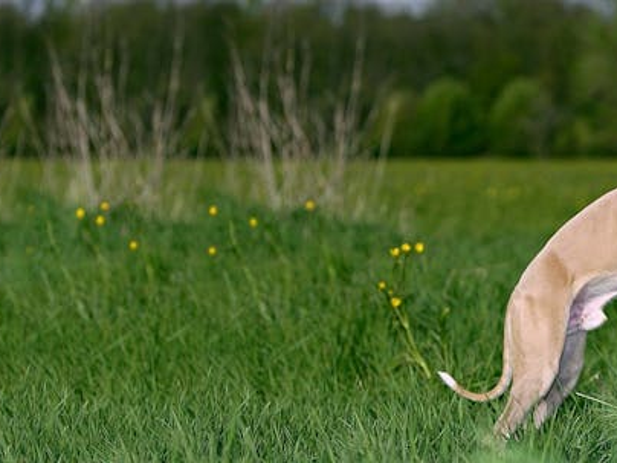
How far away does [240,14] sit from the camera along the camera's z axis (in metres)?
15.0

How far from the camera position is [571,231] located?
15.0ft

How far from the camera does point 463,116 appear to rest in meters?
48.2

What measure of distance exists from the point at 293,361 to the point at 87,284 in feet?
6.89

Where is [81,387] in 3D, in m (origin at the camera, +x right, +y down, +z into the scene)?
(-1.12, 0.77, 6.26)

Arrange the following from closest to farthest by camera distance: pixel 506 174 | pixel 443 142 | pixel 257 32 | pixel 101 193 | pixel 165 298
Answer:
pixel 165 298 < pixel 101 193 < pixel 257 32 < pixel 506 174 < pixel 443 142

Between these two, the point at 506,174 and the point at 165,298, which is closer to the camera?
the point at 165,298

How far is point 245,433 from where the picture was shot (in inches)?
177

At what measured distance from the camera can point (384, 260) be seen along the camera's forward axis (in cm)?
877

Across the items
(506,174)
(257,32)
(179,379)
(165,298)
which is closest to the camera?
(179,379)

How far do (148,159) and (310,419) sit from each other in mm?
6726

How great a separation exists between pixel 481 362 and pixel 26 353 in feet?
7.94

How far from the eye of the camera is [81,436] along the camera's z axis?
4734 millimetres

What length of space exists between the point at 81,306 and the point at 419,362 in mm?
2376

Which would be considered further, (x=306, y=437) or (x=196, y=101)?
(x=196, y=101)

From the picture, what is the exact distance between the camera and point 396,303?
579 centimetres

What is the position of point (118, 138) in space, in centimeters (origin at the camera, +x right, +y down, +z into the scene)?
(-166, -82, 1108)

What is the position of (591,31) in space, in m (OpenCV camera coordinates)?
(10.89, -7.69, 48.50)

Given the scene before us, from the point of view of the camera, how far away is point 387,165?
100ft

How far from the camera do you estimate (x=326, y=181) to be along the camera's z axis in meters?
11.0

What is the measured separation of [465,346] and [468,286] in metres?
1.19

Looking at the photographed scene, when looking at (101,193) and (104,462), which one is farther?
(101,193)

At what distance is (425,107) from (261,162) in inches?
1425
